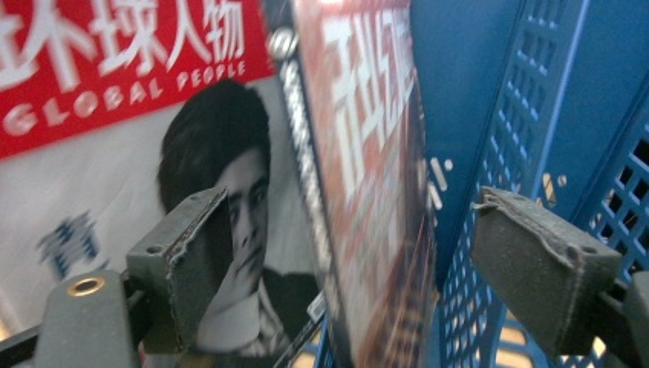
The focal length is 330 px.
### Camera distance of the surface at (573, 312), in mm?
About 64 millimetres from the camera.

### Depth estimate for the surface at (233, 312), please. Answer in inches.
About 8.5 inches from the camera.

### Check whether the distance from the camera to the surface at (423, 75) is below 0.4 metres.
Yes

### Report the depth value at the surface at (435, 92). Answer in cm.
Its depth is about 23.7 centimetres.

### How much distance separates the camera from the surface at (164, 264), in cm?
Depth: 6.5 centimetres.

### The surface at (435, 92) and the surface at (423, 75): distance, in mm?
My estimate is 15 millimetres.

